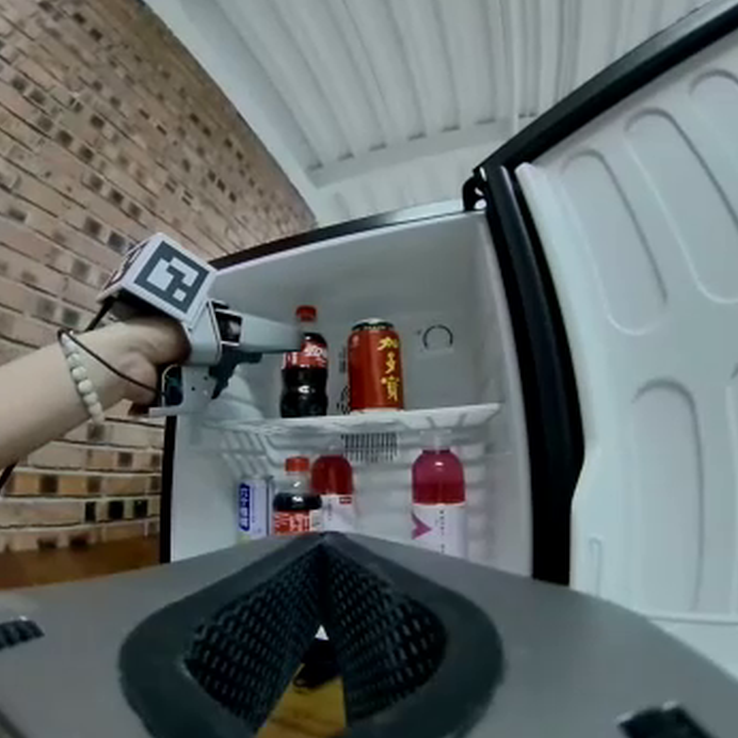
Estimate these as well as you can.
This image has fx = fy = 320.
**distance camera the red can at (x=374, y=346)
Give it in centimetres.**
37.0 centimetres or so.

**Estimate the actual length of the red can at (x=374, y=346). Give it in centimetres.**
Looks like 10.4 centimetres.

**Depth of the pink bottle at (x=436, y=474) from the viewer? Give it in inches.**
It's about 14.1 inches away.

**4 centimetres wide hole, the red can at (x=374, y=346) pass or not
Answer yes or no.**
No

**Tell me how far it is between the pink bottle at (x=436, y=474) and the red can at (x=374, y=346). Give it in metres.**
The distance is about 0.166 metres.

